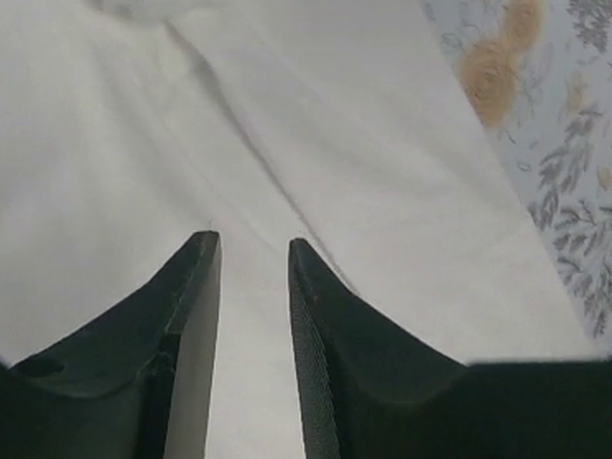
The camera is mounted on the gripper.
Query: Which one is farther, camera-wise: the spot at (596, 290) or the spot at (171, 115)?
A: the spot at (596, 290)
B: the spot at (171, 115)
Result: A
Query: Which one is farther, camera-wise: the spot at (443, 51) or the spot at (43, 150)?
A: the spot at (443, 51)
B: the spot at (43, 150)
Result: A
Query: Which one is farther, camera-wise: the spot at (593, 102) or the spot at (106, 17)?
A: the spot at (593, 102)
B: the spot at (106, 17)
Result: A
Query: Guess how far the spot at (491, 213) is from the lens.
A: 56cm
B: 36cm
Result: B
